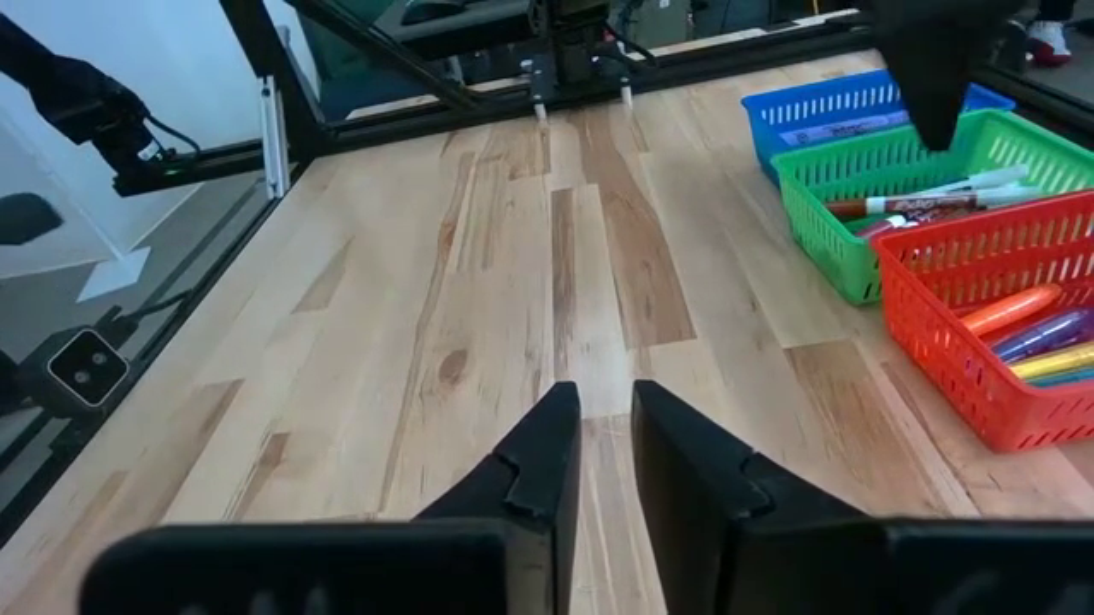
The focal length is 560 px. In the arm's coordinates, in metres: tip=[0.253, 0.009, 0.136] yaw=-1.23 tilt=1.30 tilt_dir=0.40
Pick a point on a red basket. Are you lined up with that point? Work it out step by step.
Red basket: pixel (959, 263)
Where the gripper would land if it went straight down: below the image
Gap right in the image ≈ 0.184 m
Gap up in the image ≈ 0.178 m
Image right, in the arm's axes = (cos(yaw), sin(yaw)) = (cos(-1.23), sin(-1.23)) = (0.334, -0.942)
Image up, in the arm's axes = (-sin(yaw), cos(yaw)) = (0.942, 0.334)
Move = gap right × image right + gap up × image up = 0.184 × (0.334, -0.942) + 0.178 × (0.942, 0.334) = (0.229, -0.114) m
Target = tip + move = (0.253, 0.009) + (0.229, -0.114) = (0.482, -0.105) m
Length of the move = √(0.229² + (-0.114)²) = 0.256 m
Lined up (within 0.02 m)? 0.256 ≥ 0.02, so no
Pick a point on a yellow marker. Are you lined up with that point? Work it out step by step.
Yellow marker: pixel (1069, 364)
Where the gripper would land if it went straight down: below the image
Gap right in the image ≈ 0.204 m
Gap up in the image ≈ 0.119 m
Image right, in the arm's axes = (cos(yaw), sin(yaw)) = (cos(-1.23), sin(-1.23)) = (0.334, -0.942)
Image up, in the arm's axes = (-sin(yaw), cos(yaw)) = (0.942, 0.334)
Move = gap right × image right + gap up × image up = 0.204 × (0.334, -0.942) + 0.119 × (0.942, 0.334) = (0.180, -0.152) m
Target = tip + move = (0.253, 0.009) + (0.180, -0.152) = (0.433, -0.143) m
Length of the move = √(0.180² + (-0.152)²) = 0.236 m
Lined up (within 0.02 m)? 0.236 ≥ 0.02, so no
